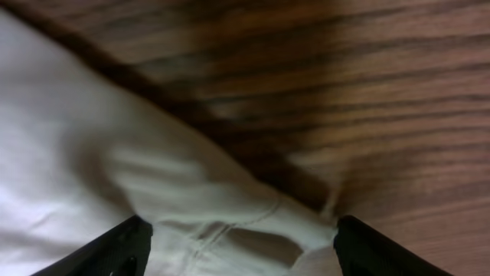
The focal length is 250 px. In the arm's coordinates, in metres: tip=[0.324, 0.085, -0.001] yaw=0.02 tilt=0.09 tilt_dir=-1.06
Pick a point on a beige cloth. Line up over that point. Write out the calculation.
Beige cloth: pixel (104, 160)
Spot straight below the gripper: (242, 227)
Error right in the image ≈ -0.044 m
Error up in the image ≈ 0.030 m
Image right, in the arm's axes = (cos(yaw), sin(yaw)) = (cos(0.02), sin(0.02)) = (1.000, 0.020)
Image up, in the arm's axes = (-sin(yaw), cos(yaw)) = (-0.020, 1.000)
Move = error right · image right + error up · image up = -0.044 · (1.000, 0.020) + 0.030 · (-0.020, 1.000) = (-0.045, 0.029) m
New position = tip + move = (0.324, 0.085) + (-0.045, 0.029) = (0.279, 0.114) m
Distance to move = √((-0.045)² + 0.029²) = 0.054 m
Lined up already (within 0.02 m)? 0.054 ≥ 0.02, so no
